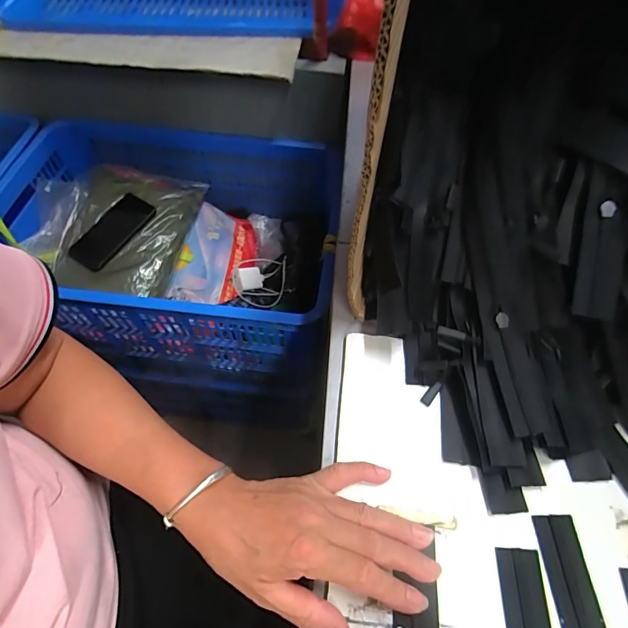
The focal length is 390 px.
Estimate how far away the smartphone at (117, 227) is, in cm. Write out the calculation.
Opposite edges: (79, 264), (144, 201)
Actual span parallel to the image plane ≈ 17.9 cm
Span in the image = √((144 − 79)² + (264 − 201)²) = 91 px
Depth = focal length × actual span ÷ span in the image = 390 × 17.9 ÷ 91 = 76.7 cm
